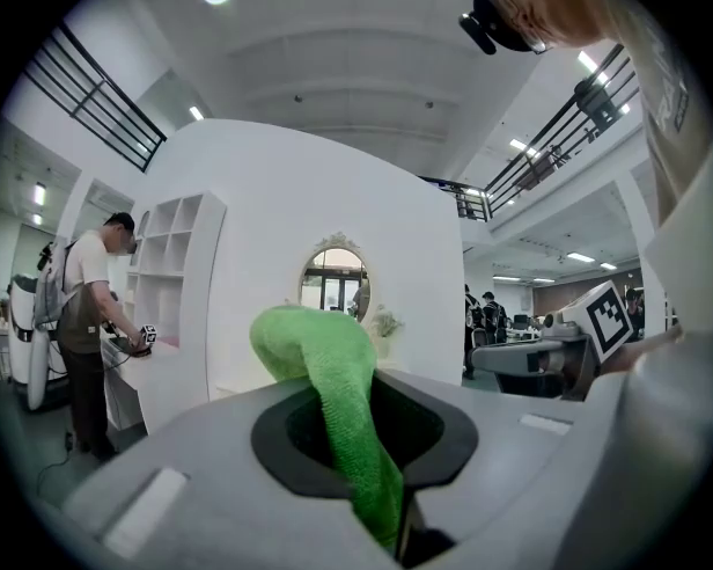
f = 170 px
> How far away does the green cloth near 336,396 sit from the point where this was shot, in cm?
7.2 centimeters or so.
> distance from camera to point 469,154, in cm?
Roughly 320.5 centimeters.
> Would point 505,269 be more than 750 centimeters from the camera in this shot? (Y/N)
N.
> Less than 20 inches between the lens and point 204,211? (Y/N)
N.
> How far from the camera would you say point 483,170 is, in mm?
Approximately 3709 millimeters.
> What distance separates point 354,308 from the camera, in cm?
The depth is 113.4 centimeters.
